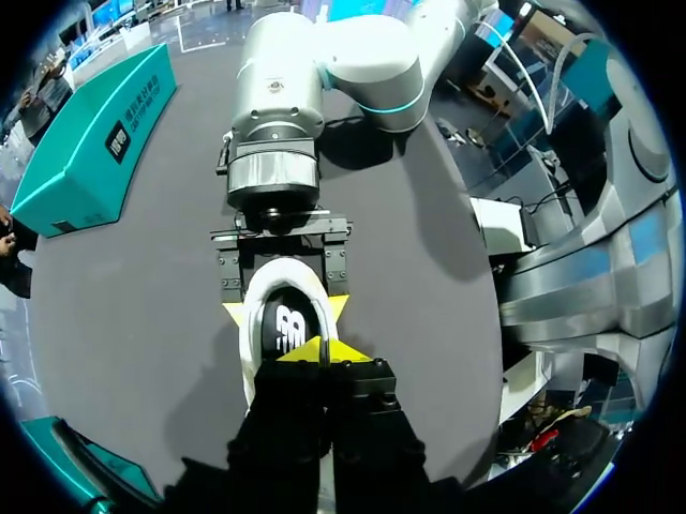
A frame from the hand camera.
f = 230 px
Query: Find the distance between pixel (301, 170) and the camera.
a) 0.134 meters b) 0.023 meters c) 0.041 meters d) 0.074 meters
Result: a
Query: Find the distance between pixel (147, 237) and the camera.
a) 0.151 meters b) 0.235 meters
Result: b
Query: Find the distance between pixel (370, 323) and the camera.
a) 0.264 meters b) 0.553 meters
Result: a
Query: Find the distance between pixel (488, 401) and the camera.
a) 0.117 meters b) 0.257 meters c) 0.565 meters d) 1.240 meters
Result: b
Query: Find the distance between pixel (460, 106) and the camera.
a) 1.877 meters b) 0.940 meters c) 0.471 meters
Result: a
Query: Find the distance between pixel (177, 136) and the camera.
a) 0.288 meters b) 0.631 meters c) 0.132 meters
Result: a
